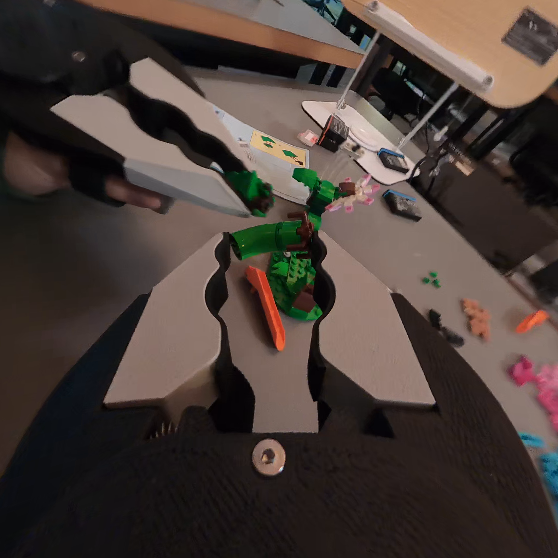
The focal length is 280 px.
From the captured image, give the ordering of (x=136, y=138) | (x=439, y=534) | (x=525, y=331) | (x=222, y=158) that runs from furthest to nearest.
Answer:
(x=525, y=331), (x=222, y=158), (x=136, y=138), (x=439, y=534)

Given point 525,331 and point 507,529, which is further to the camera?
point 525,331

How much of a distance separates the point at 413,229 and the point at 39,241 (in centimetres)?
43.0

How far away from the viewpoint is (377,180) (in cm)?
45.3

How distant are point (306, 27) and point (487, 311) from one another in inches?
23.81

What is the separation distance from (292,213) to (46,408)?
4.53 inches

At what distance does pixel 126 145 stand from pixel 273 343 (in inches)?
6.51

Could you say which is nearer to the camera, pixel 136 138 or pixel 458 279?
pixel 136 138

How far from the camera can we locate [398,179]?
48.7cm

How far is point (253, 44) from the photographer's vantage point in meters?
0.443

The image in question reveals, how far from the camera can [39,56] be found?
124 millimetres

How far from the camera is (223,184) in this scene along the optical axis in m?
0.141

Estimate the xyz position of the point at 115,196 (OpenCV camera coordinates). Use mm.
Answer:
(-93, -47, 157)

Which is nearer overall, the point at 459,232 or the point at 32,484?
the point at 32,484

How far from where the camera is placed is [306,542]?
1.73 inches

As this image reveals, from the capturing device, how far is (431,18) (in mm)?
375

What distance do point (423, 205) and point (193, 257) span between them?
0.473m

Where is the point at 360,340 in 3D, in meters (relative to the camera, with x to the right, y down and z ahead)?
(0.022, 0.016, 0.079)

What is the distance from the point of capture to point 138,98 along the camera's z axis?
143 mm

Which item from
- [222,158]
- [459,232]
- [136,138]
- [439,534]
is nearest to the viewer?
[439,534]

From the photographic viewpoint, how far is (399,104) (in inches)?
77.26

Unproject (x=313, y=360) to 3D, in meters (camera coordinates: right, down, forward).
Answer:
(0.009, 0.021, 0.076)

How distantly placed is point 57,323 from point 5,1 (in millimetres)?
170
